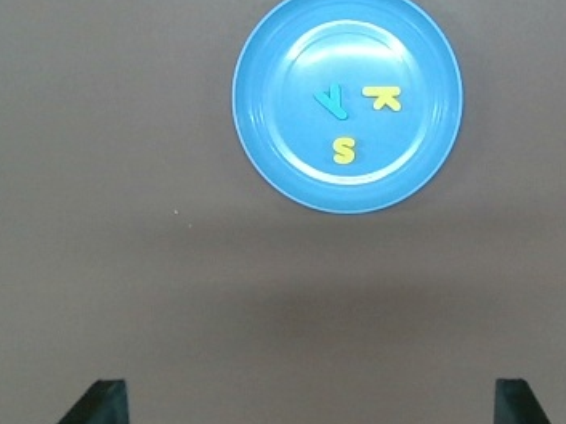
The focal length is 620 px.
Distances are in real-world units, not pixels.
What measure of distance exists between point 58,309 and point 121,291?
6.2 cm

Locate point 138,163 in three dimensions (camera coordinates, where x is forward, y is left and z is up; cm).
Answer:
(58.0, 13.0, 4.5)

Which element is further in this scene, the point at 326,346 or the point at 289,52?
the point at 326,346

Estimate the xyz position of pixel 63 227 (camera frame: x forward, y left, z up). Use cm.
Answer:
(60.1, 20.1, -1.3)

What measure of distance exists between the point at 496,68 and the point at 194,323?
0.363 meters

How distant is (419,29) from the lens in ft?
1.688

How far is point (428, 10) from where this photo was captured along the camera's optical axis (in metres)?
0.524

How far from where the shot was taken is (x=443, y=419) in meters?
0.595

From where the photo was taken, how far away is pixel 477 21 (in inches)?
20.48

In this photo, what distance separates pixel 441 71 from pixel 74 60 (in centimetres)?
32.6

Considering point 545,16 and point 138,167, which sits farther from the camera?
point 138,167

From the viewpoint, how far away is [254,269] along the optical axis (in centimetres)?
58.7

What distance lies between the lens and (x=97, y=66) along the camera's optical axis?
1.860 ft

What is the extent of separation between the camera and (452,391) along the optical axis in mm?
588

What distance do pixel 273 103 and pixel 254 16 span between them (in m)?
0.079

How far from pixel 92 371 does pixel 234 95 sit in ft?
0.984

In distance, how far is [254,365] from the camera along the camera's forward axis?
60.6 cm

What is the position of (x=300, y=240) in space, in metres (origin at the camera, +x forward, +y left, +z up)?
(0.577, -0.017, -0.025)

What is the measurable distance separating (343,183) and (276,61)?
122 millimetres

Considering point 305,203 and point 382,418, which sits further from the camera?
point 382,418

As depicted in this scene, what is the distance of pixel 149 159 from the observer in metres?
0.578
